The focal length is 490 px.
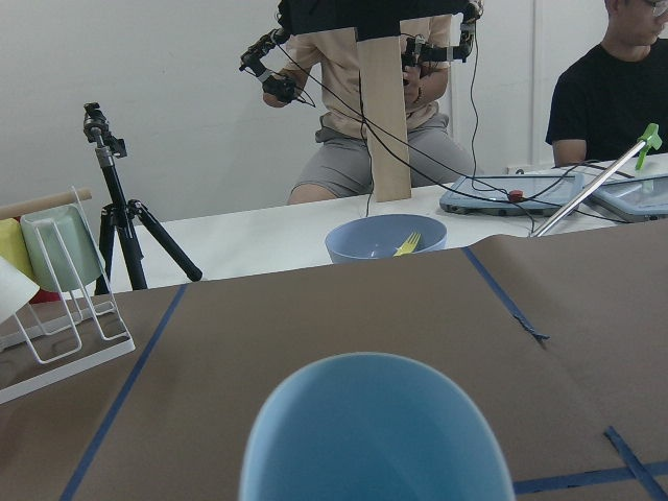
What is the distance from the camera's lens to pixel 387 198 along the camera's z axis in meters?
1.266

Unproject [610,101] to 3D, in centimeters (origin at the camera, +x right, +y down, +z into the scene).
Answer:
(85.6, -47.1, 150.3)

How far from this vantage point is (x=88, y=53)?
223.4cm

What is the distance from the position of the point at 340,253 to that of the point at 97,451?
49.1cm

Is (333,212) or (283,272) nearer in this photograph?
(283,272)

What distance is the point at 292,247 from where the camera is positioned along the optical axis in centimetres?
104.2

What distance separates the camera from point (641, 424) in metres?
0.353

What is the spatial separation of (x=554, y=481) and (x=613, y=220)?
78.0cm

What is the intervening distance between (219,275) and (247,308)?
1.245ft

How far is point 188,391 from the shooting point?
1.503 feet

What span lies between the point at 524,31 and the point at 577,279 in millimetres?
2223

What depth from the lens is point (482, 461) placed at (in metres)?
0.176

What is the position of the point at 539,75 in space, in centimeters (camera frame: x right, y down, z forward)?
(103.7, -90.1, 245.7)

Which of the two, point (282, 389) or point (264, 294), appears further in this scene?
point (264, 294)

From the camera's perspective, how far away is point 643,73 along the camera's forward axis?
1488 mm

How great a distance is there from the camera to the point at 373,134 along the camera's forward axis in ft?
3.961

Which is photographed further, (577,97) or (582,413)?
(577,97)

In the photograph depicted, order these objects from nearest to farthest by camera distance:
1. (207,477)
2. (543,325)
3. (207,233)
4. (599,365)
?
(207,477) → (599,365) → (543,325) → (207,233)

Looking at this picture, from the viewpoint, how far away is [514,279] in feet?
1.901

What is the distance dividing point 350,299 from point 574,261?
0.283 m

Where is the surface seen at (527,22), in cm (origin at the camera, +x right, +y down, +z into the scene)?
(93.9, -112.4, 235.6)

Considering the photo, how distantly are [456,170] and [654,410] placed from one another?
1.147 metres

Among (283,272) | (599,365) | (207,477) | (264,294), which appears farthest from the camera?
(283,272)
